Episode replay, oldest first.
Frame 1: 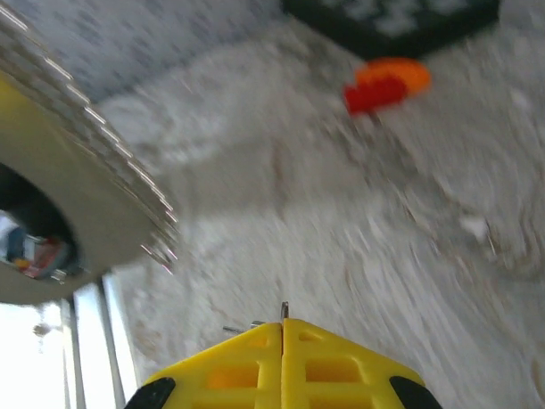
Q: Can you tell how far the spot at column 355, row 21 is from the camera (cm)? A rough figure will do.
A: 48 centimetres
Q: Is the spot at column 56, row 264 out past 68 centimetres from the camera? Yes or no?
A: no
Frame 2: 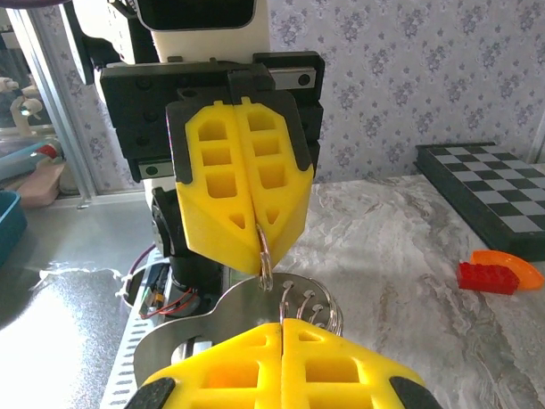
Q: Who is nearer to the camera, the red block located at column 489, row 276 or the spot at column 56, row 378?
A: the spot at column 56, row 378
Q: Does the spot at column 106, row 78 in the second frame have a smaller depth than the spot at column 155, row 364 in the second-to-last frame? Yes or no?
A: yes
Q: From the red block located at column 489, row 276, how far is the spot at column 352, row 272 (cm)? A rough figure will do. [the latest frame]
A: 18 centimetres
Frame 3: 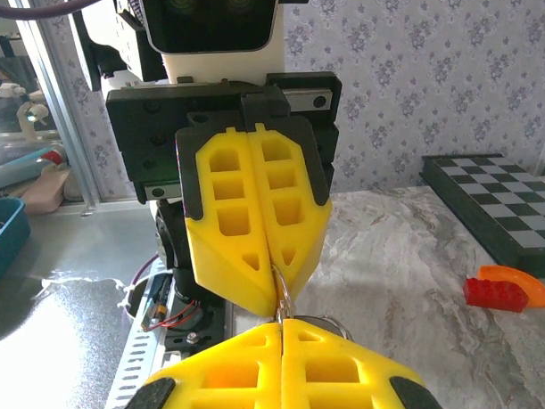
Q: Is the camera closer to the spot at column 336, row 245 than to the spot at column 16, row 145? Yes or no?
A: yes
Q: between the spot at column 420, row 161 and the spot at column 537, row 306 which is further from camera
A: the spot at column 420, row 161
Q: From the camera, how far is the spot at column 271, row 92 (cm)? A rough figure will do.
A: 15 centimetres
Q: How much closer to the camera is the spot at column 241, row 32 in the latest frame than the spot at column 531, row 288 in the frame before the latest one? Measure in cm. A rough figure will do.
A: 32 centimetres
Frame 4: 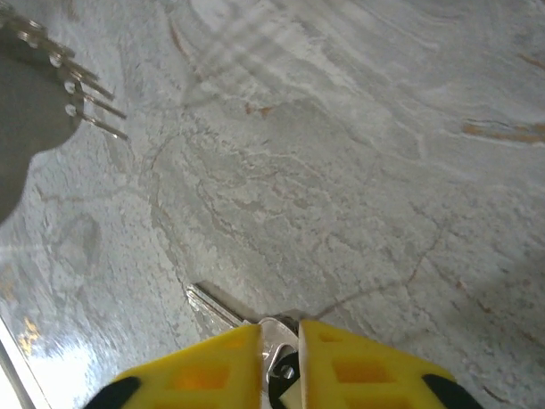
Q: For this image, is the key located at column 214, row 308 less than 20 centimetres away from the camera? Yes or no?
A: yes
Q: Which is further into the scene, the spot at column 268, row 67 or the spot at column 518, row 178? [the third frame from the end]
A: the spot at column 518, row 178
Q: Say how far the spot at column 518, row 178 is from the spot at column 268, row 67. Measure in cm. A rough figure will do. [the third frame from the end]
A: 64 centimetres
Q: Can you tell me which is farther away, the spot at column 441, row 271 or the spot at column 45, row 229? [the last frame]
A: the spot at column 45, row 229
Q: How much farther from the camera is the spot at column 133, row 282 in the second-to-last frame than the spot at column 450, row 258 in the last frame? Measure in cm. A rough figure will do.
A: 42 centimetres
